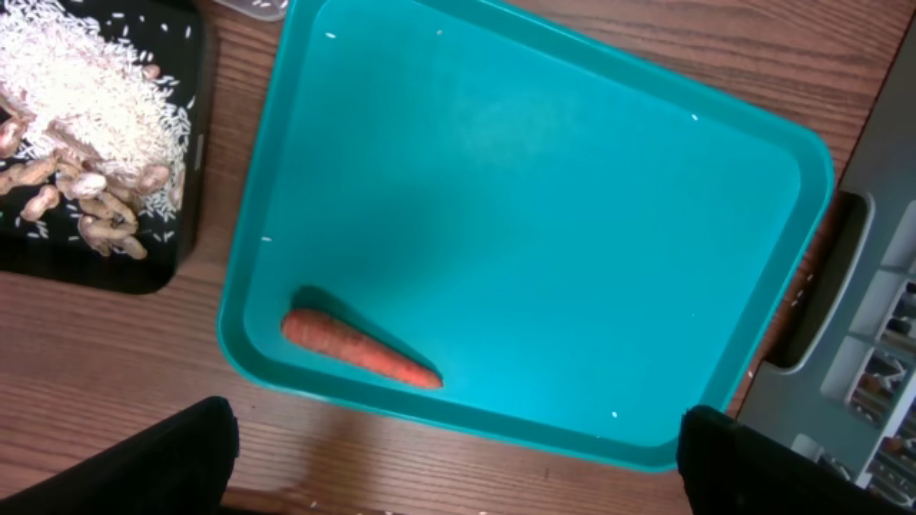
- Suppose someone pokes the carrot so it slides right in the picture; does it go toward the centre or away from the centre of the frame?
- toward the centre
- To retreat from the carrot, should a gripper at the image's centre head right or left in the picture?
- right
